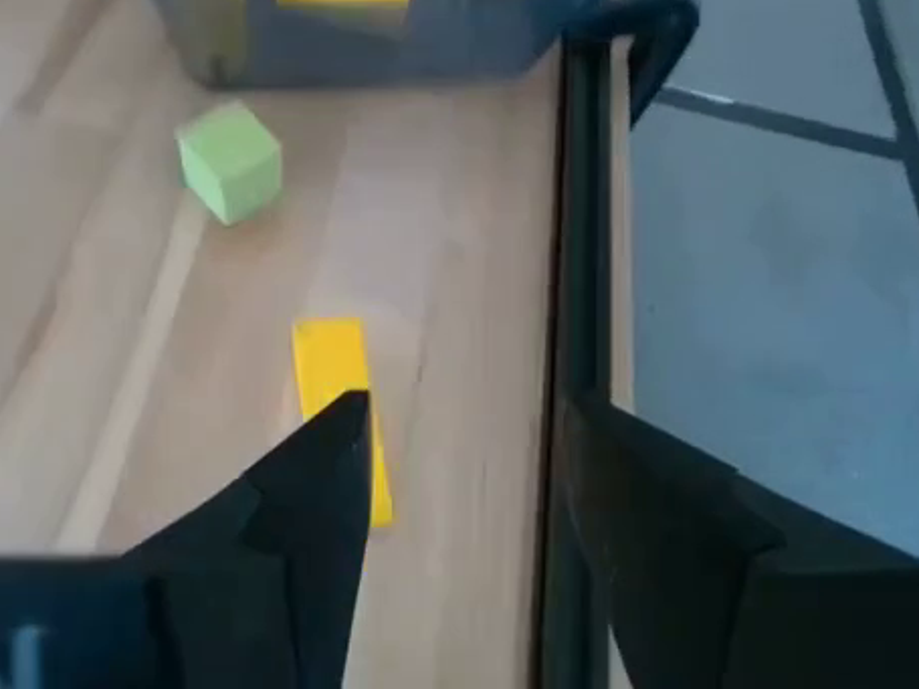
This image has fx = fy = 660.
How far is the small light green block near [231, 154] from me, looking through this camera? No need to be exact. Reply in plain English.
About 253 millimeters from the camera.
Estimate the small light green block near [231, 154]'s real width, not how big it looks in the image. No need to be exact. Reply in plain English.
About 40 millimeters across.
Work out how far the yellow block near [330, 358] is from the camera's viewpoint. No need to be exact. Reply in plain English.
It's 240 millimeters away.
